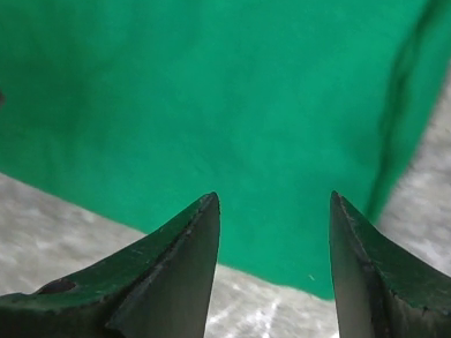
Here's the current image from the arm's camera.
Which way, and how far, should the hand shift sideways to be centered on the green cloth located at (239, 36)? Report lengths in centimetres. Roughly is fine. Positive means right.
-2
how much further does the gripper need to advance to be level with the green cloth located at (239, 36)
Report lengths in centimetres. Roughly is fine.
9
